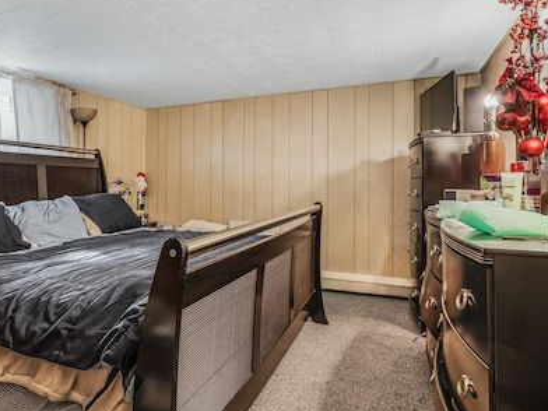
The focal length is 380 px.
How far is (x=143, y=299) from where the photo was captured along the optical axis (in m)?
1.33

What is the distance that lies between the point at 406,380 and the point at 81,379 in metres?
1.88

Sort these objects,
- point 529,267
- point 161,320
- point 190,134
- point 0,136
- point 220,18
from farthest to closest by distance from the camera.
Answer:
point 190,134
point 0,136
point 220,18
point 161,320
point 529,267

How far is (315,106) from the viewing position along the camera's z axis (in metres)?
4.43

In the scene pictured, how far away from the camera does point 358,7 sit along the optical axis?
2.36 meters

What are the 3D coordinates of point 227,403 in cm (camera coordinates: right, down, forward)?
(-21, 81, 162)

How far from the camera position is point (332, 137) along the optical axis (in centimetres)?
439

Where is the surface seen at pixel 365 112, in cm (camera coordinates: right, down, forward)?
(96, -103, 426)

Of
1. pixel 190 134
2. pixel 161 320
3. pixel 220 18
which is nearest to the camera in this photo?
pixel 161 320

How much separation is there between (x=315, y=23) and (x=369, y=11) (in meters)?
0.35

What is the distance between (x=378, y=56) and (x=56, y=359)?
3.19 meters

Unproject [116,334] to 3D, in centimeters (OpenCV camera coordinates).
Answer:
(-50, 41, 117)

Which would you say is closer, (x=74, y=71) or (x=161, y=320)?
(x=161, y=320)

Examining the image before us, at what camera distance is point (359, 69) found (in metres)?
3.66

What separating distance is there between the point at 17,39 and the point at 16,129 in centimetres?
100

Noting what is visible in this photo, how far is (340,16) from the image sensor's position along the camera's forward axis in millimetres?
2466

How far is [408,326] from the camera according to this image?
11.1 ft

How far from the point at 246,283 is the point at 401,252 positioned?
288 centimetres

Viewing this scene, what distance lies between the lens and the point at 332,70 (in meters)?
3.67

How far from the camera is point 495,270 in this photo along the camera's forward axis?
92cm

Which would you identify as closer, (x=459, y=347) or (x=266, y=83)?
(x=459, y=347)

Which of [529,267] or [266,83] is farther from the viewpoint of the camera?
[266,83]

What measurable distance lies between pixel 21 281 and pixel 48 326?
43 cm
